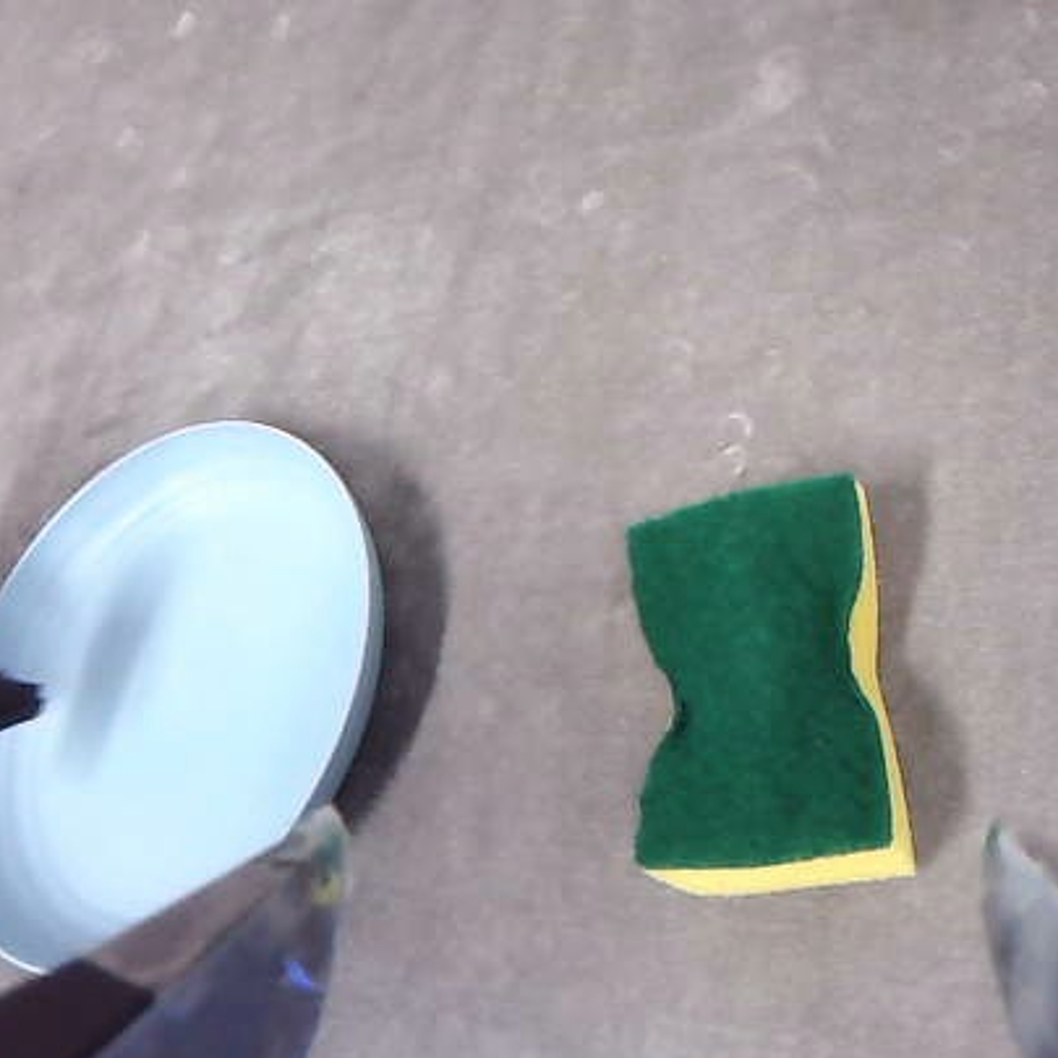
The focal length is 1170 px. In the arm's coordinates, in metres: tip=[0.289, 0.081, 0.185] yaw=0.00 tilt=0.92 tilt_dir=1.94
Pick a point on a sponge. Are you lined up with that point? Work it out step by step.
Sponge: at (769, 680)
Where the gripper would land if lowered vertically: (977, 1049)
Offset right in the picture ≈ -0.035 m
Offset up in the picture ≈ 0.084 m
Picture right, in the arm's axes = (cos(yaw), sin(yaw)) = (cos(0.00), sin(0.00)) = (1.000, 0.000)
Picture up, in the arm's axes = (-sin(yaw), cos(yaw)) = (0.000, 1.000)
Move = offset right × picture right + offset up × picture up = -0.035 × (1.000, 0.000) + 0.084 × (0.000, 1.000) = (-0.035, 0.084) m
Goal = tip + move = (0.289, 0.081) + (-0.035, 0.084) = (0.254, 0.165) m
Length of the move = √((-0.035)² + 0.084²) = 0.091 m
Lined up (within 0.02 m)? 0.091 ≥ 0.02, so no
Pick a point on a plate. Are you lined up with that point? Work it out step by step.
Plate: at (163, 690)
Where the gripper would land if lowered vertically: (977, 1049)
Offset right in the picture ≈ -0.284 m
Offset up in the picture ≈ 0.137 m
Picture right, in the arm's axes = (cos(yaw), sin(yaw)) = (cos(0.00), sin(0.00)) = (1.000, 0.000)
Picture up, in the arm's axes = (-sin(yaw), cos(yaw)) = (0.000, 1.000)
Move = offset right × picture right + offset up × picture up = -0.284 × (1.000, 0.000) + 0.137 × (0.000, 1.000) = (-0.284, 0.137) m
Goal = tip + move = (0.289, 0.081) + (-0.284, 0.137) = (0.005, 0.218) m
Length of the move = √((-0.284)² + 0.137²) = 0.315 m
Lined up (within 0.02 m)? 0.315 ≥ 0.02, so no
